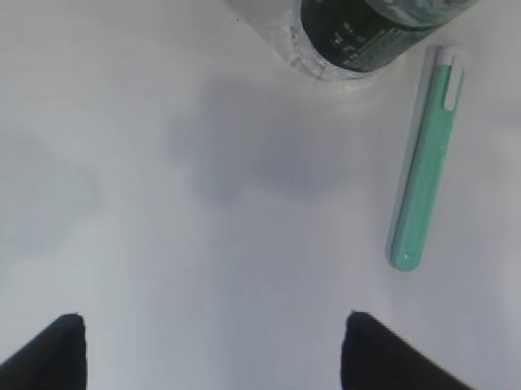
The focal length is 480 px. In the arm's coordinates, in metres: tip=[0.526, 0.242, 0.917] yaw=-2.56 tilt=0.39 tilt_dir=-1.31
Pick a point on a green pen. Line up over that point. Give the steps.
Green pen: pixel (426, 169)
Spot straight below the gripper: (177, 285)
Offset right in the image: about 0.137 m
Offset up in the image: about 0.064 m
Image right, in the arm's axes = (cos(yaw), sin(yaw)) = (cos(-2.56), sin(-2.56)) = (-0.836, -0.549)
Image up, in the arm's axes = (-sin(yaw), cos(yaw)) = (0.549, -0.836)
Move = offset right * image right + offset up * image up = 0.137 * (-0.836, -0.549) + 0.064 * (0.549, -0.836) = (-0.079, -0.129) m
Target = tip + move = (0.526, 0.242) + (-0.079, -0.129) = (0.447, 0.113) m
Distance to move = sqrt((-0.079)^2 + (-0.129)^2) = 0.151 m
Lined up to begin with (within 0.02 m)? 0.151 >= 0.02, so no
